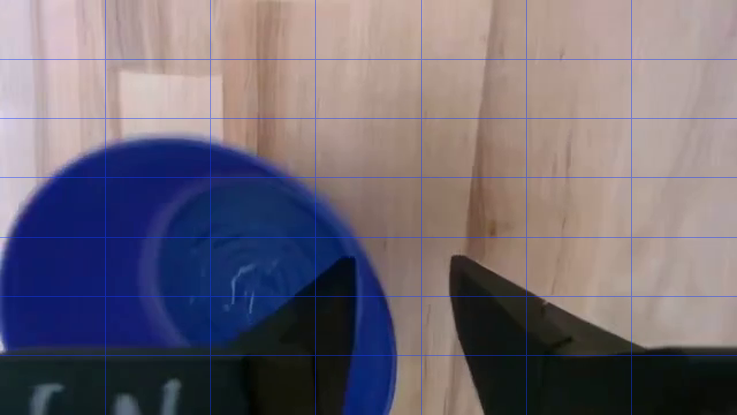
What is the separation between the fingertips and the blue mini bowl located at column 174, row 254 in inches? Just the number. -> 3.3
